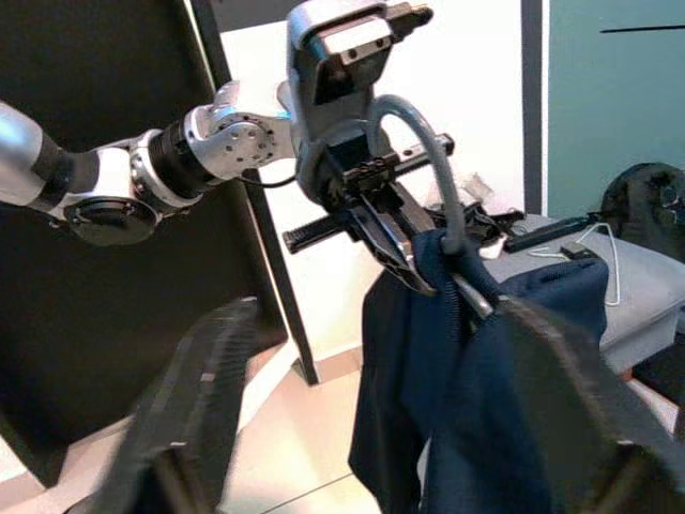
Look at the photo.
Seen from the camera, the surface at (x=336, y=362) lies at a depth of 1.279 m.
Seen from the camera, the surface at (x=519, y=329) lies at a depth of 0.095 m.
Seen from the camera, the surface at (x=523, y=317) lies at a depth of 0.094 m.
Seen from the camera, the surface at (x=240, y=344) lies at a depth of 0.092 m.
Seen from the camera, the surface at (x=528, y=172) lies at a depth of 1.214 m.
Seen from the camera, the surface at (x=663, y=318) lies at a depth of 0.936 m.
